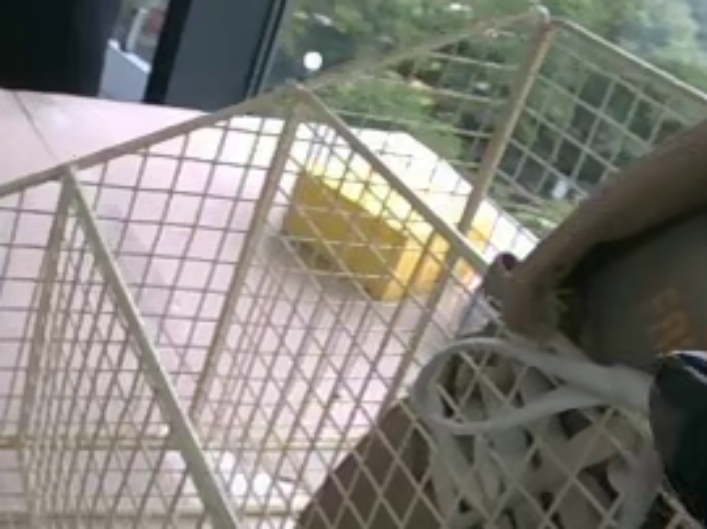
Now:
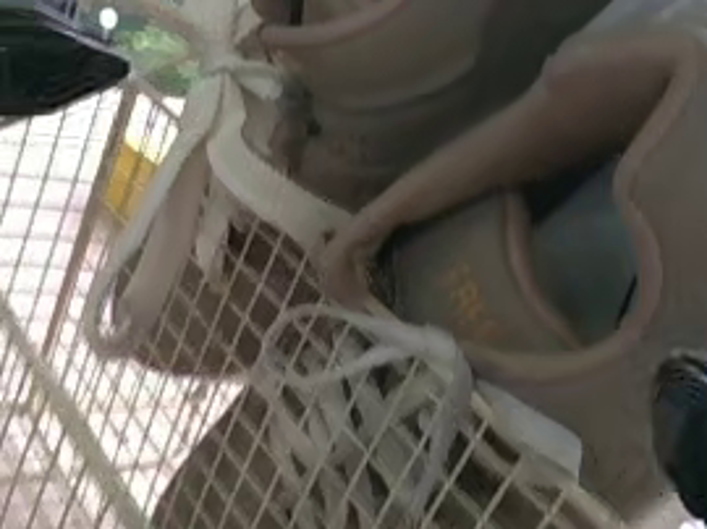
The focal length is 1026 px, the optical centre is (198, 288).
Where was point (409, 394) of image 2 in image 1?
[598, 448]
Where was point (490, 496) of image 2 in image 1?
out of view
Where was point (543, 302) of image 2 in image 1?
out of view
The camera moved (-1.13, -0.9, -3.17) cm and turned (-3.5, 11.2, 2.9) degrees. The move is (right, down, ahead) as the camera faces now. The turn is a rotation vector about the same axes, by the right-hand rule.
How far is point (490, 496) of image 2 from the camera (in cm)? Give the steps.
Same point in image 1: out of view, so can't triangulate
Depth by eye ≈ 23.1 cm
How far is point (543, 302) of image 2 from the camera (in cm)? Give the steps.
Same point in image 1: out of view, so can't triangulate
Depth by eye ≈ 21.2 cm
